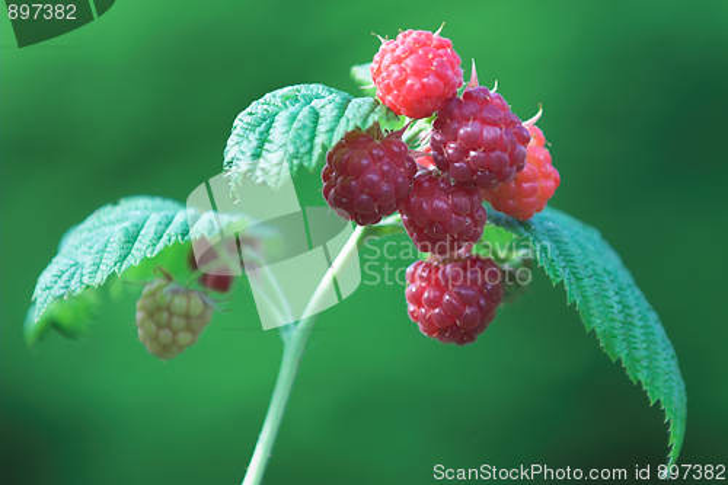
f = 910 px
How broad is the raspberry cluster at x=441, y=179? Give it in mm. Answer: 39mm or so.
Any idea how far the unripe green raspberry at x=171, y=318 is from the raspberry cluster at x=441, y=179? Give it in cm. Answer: The distance is about 7.2cm.
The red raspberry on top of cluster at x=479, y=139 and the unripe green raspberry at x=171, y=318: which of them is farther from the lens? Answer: That would be the unripe green raspberry.
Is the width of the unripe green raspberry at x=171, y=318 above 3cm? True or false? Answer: false
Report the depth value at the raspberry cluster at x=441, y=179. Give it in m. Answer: 0.160m, roughly.
